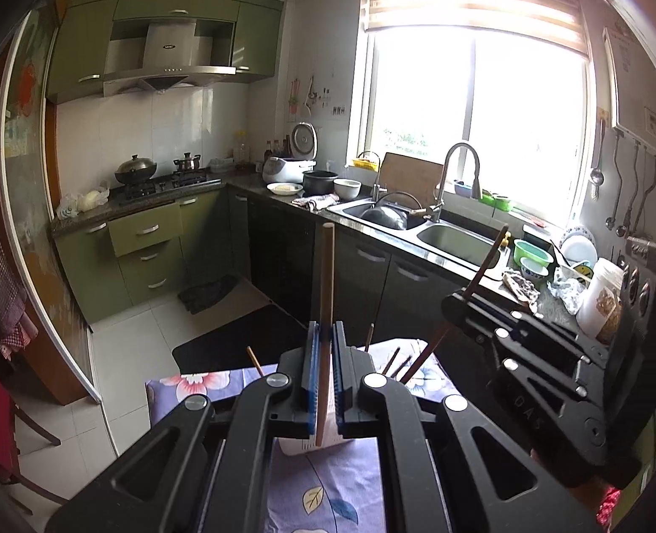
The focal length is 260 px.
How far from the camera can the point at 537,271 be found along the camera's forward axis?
2.317 feet

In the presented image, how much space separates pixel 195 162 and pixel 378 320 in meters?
1.658

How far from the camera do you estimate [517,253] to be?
2.772 ft

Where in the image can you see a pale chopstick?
(326,311)

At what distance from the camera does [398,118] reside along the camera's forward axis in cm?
140.4

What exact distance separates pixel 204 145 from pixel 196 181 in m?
0.539

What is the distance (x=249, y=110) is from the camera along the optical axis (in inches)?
78.19

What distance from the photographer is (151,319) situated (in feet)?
4.915

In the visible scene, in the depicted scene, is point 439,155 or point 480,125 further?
point 439,155

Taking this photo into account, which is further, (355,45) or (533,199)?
(355,45)

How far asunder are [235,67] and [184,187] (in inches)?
36.60

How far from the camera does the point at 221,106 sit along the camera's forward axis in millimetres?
1824

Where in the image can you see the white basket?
(301,448)

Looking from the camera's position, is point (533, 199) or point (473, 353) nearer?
point (473, 353)

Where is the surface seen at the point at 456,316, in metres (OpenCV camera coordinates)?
(0.082, 0.032, 0.150)

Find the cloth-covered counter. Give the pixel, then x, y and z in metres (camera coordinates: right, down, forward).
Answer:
[326,488], at (0.000, 0.349, 0.297)

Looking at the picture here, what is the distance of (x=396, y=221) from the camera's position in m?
1.171

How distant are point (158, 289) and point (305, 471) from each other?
1.727 metres

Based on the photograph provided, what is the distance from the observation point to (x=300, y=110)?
67.57 inches

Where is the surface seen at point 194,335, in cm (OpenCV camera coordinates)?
(-84.3, 43.9, 145.7)
